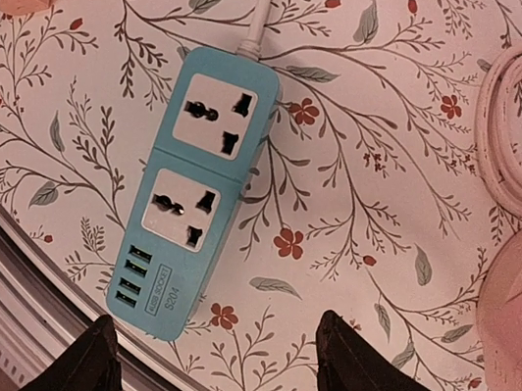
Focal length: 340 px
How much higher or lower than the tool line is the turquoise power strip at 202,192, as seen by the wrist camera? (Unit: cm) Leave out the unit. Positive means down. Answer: -0.5
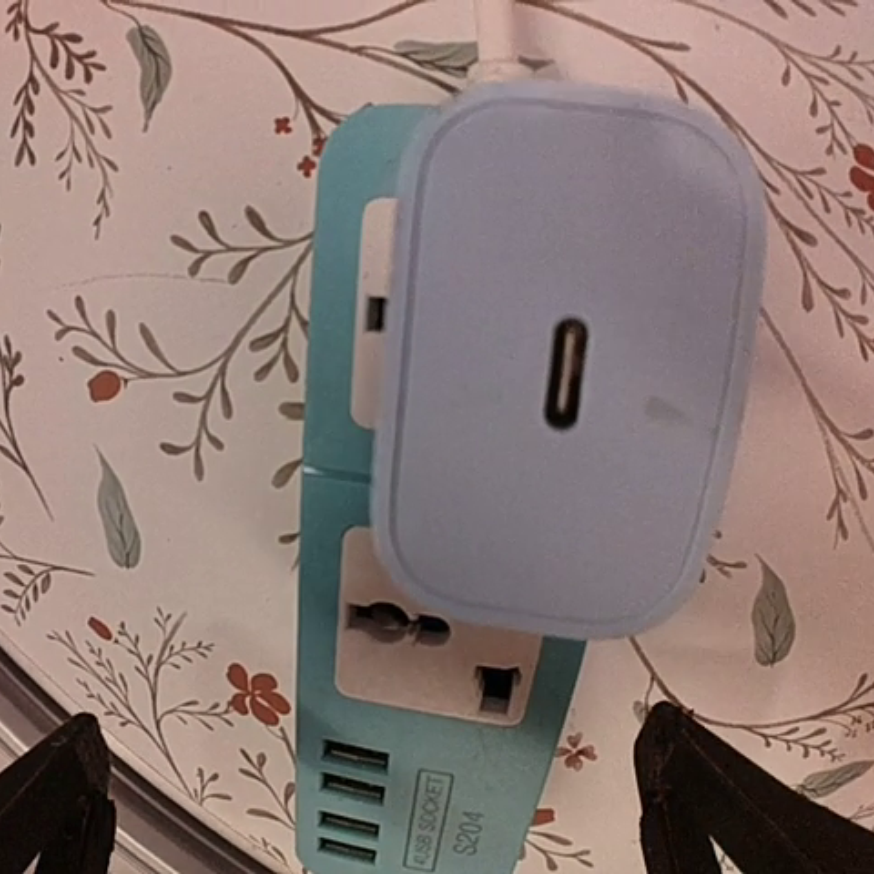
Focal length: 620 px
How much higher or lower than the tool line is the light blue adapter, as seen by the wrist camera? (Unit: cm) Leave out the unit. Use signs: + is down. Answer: -7.4
